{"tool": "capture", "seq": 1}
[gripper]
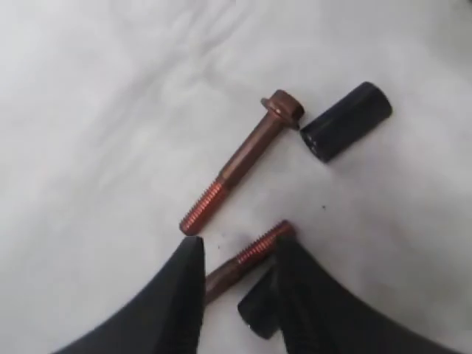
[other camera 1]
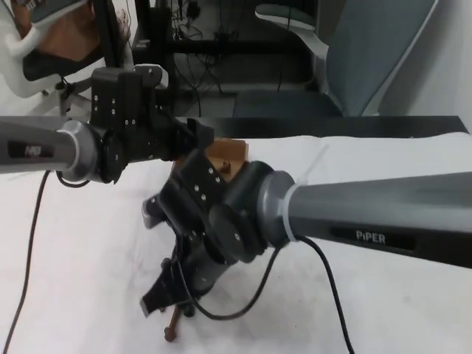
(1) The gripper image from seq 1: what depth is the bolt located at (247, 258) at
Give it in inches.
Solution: 5.9
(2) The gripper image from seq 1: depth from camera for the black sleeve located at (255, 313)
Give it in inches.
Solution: 5.6
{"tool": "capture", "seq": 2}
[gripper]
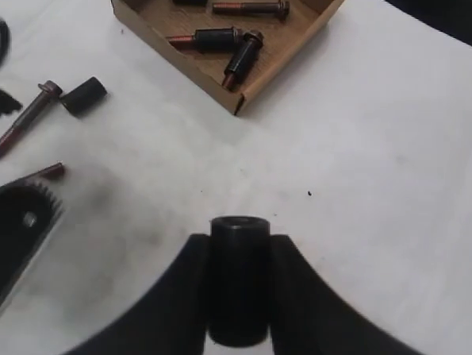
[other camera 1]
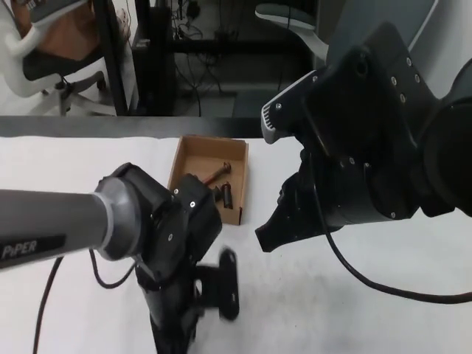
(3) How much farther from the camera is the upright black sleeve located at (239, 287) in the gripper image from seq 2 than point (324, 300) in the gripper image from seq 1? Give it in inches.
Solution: 1.1
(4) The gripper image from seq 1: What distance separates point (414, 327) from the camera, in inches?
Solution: 5.7
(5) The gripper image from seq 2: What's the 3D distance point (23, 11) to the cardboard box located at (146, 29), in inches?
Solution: 4.6
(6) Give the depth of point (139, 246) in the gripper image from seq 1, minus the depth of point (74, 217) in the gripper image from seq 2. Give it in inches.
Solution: -5.6
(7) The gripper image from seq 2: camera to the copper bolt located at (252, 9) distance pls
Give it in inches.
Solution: 14.6
